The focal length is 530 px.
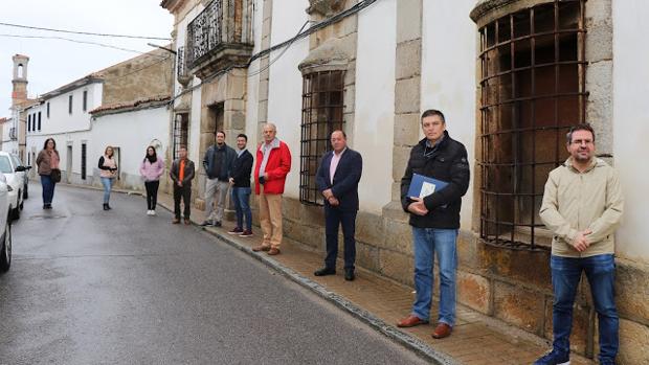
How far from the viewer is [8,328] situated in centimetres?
400

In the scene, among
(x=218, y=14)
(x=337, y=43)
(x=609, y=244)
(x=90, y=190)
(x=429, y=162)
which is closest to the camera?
(x=609, y=244)

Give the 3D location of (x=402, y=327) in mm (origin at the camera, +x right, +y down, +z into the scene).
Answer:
(611, 1140, 4172)

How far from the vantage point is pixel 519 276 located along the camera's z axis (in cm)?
412

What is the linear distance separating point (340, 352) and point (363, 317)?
755 millimetres

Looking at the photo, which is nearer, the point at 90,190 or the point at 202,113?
the point at 202,113

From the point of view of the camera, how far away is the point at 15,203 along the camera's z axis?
953 cm

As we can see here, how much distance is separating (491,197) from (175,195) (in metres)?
7.21

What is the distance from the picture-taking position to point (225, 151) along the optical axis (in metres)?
9.23

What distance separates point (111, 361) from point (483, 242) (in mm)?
2962

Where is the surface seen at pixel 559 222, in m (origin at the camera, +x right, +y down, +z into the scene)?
(1.41, 0.24, 3.20)

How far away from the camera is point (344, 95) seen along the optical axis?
690cm

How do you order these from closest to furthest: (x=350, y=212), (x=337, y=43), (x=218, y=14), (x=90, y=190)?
(x=350, y=212)
(x=337, y=43)
(x=218, y=14)
(x=90, y=190)

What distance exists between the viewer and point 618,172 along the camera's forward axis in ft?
11.0

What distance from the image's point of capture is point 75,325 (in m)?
4.11

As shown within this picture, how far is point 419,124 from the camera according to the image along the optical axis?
17.8 ft

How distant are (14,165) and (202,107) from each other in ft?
13.9

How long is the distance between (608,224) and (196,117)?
12.1m

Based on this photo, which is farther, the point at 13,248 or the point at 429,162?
the point at 13,248

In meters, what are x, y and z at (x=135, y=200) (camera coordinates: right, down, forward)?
(-5.52, 0.52, 15.55)

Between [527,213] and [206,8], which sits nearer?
[527,213]

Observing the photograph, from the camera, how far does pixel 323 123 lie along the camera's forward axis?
25.1ft

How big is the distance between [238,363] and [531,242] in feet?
7.53
